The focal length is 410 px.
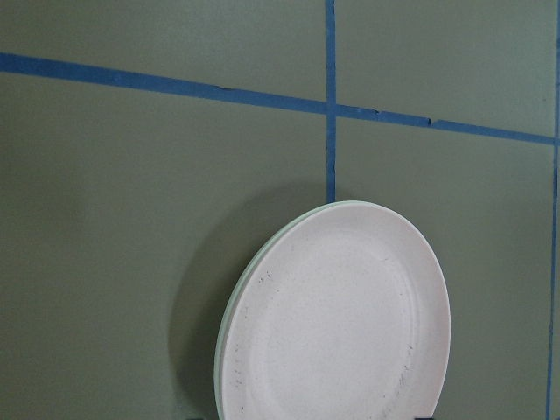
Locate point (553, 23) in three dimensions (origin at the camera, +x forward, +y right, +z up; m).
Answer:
(0.522, 0.353, 0.245)

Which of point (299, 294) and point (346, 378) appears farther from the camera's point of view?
point (346, 378)

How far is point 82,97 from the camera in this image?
0.236 meters

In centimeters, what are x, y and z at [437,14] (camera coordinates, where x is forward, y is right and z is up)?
(39.8, 15.5, 19.4)

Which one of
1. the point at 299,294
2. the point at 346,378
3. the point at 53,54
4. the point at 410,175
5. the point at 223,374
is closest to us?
the point at 53,54

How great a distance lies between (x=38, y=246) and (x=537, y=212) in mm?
544

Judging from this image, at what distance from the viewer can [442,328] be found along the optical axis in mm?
369

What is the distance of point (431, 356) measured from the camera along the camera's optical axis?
1.211 ft

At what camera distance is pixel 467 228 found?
43.7 centimetres

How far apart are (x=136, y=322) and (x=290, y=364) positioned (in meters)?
0.117

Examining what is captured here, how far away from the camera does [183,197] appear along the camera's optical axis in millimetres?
270

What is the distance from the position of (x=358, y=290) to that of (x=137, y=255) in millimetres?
177

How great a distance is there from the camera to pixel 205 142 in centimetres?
27.6

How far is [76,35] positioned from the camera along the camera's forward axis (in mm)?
233

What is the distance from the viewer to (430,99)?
396mm

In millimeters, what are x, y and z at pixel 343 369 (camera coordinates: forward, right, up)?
(329, 51, -127)

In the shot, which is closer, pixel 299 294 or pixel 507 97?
pixel 299 294

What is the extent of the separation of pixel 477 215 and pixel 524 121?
145 millimetres

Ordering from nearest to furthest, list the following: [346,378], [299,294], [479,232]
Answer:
[299,294] < [346,378] < [479,232]

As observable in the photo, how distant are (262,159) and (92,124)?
11.6 centimetres

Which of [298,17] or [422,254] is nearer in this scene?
[298,17]

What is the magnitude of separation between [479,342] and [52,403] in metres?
0.422

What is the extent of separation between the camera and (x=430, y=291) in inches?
14.34
